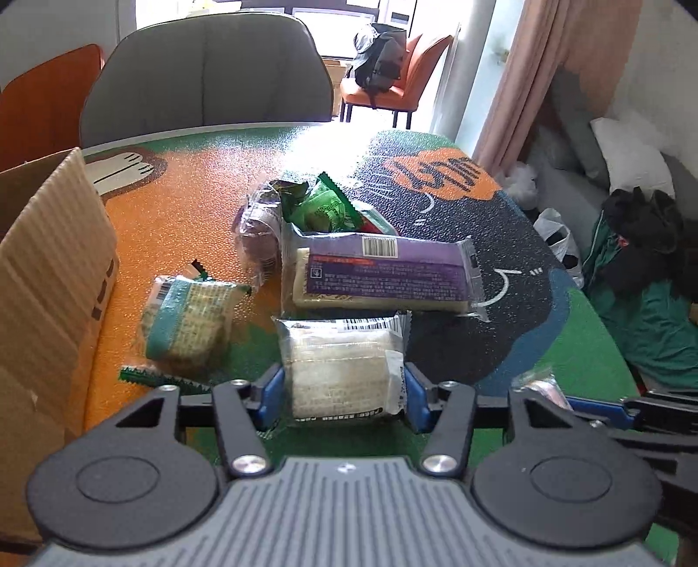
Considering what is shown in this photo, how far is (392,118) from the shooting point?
2059mm

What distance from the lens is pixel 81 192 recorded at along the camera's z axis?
133 mm

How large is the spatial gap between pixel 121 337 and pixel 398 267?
18.3cm

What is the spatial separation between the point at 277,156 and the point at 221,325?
0.761ft

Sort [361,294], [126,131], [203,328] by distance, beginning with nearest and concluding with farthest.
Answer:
[203,328] → [361,294] → [126,131]

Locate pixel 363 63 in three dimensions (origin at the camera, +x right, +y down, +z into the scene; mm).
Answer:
(96, -1252, 1449)

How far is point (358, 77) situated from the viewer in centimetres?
150.0

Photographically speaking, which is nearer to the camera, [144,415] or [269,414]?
[144,415]

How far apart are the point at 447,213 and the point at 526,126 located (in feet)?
5.514

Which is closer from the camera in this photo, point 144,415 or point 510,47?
point 144,415

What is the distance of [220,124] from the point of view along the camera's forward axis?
0.520 metres

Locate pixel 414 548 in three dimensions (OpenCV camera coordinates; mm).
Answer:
(11, 40, 38)

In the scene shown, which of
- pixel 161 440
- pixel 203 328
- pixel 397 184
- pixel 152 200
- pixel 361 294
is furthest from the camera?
pixel 397 184

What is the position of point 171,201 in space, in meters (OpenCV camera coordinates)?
(-0.159, -0.083, 0.259)

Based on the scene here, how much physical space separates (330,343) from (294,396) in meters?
0.029

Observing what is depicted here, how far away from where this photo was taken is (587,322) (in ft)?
0.766

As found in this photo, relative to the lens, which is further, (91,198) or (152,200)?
(152,200)

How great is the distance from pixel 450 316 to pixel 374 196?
14.4 centimetres

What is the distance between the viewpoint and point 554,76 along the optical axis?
4.080 ft

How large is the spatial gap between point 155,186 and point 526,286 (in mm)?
361

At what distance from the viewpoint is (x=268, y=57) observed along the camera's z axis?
0.458 meters

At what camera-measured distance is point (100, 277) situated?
15.8cm

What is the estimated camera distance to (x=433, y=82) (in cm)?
158.4
